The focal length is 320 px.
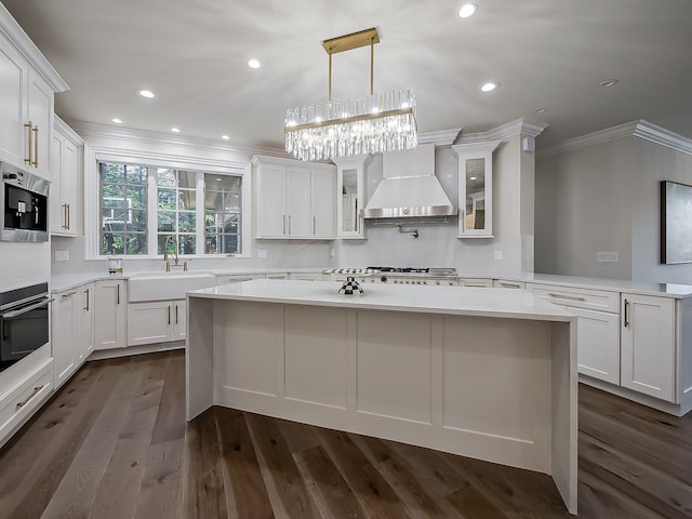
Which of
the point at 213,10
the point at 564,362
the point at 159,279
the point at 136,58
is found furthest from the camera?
the point at 159,279

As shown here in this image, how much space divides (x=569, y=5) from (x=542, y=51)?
0.44 m

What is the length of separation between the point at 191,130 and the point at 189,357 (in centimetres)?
294

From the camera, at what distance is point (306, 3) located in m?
1.87

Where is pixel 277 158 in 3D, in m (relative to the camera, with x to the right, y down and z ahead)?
(-0.94, -1.38, 4.41)

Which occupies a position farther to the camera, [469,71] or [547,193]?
[547,193]

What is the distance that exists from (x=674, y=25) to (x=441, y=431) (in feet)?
9.46

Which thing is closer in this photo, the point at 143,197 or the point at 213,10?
the point at 213,10

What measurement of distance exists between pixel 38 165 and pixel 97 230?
1882 millimetres

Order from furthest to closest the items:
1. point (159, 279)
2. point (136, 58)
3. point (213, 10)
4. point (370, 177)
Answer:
point (370, 177) → point (159, 279) → point (136, 58) → point (213, 10)

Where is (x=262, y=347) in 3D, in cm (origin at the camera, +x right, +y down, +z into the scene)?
(-58, 61, 222)

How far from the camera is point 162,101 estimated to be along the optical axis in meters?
3.12

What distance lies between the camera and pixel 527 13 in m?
1.93

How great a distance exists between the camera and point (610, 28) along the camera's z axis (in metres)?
2.07

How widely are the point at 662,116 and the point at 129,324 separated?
19.8 feet

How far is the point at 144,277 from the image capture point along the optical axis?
3484mm

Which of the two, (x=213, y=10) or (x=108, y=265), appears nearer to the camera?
(x=213, y=10)

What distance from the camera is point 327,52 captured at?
231 cm

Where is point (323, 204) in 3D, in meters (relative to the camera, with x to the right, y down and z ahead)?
(-0.32, -0.78, 4.62)

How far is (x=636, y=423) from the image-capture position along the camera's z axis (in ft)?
7.09

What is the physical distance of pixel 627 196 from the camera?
3.81m

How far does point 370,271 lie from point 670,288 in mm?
2511

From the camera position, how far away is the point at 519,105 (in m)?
3.18
